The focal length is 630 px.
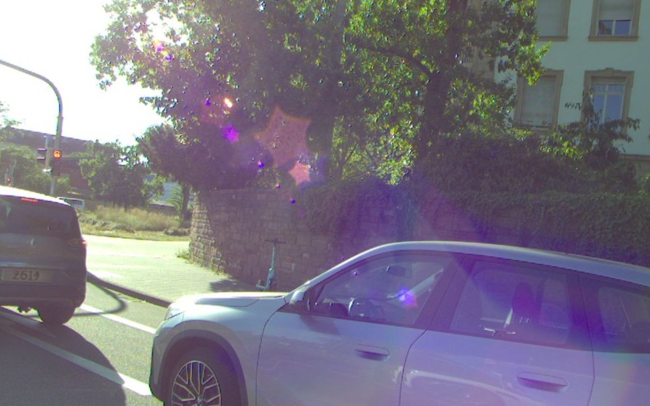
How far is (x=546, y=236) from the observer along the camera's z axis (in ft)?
33.3

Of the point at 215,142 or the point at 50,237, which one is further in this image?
the point at 215,142

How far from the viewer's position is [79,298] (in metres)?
7.67

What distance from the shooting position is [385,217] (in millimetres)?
12594

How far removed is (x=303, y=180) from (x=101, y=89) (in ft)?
17.2

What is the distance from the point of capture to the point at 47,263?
7392 mm

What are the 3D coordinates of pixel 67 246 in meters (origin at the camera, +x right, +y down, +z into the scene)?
(-3.09, 0.51, 7.60)

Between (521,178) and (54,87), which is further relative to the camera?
(54,87)

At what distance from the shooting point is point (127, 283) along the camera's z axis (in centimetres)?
1371

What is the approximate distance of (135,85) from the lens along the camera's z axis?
69.8 feet

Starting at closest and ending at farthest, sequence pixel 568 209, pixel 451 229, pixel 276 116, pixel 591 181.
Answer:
pixel 568 209, pixel 591 181, pixel 451 229, pixel 276 116

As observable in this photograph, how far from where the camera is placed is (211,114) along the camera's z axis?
19.3 meters

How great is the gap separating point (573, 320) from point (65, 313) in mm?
6843

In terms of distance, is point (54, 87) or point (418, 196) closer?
point (418, 196)

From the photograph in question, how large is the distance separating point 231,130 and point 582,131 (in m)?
8.81

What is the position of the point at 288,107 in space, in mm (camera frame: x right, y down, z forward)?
(-885, -2257, 15920)

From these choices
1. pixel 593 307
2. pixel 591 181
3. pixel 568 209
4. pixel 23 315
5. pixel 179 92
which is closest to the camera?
pixel 593 307

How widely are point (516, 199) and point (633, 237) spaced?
196 cm

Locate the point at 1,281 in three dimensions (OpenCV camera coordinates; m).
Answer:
(-3.56, 0.83, 6.94)

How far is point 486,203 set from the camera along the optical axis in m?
10.9

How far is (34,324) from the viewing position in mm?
8213

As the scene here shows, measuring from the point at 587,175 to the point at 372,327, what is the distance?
871 cm

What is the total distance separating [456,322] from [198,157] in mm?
18163
